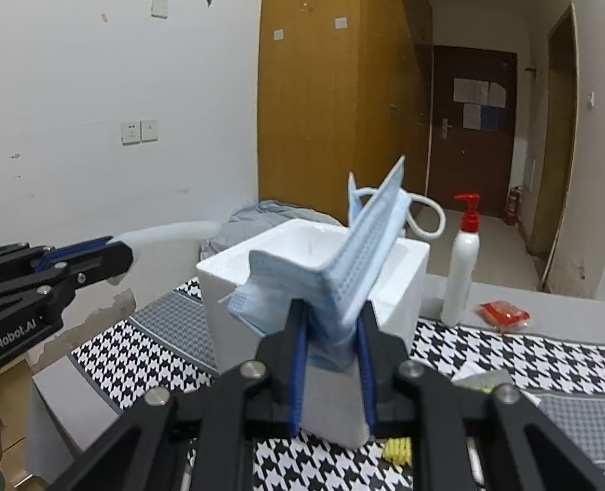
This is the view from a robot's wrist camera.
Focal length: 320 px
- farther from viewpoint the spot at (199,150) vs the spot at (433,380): spot at (199,150)
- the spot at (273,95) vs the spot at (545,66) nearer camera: spot at (273,95)
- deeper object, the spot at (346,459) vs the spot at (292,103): spot at (292,103)
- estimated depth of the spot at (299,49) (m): 1.39
